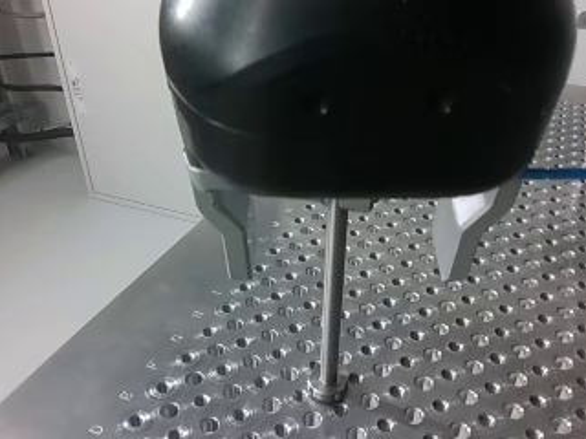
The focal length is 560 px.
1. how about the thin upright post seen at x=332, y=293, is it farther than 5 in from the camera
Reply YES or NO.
YES
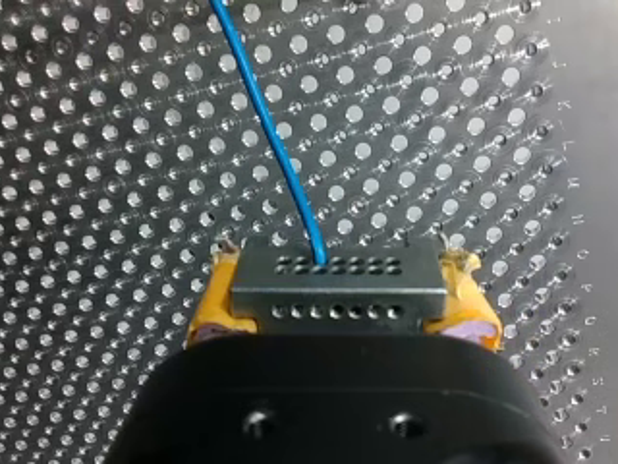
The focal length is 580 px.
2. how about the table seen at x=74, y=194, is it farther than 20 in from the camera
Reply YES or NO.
NO
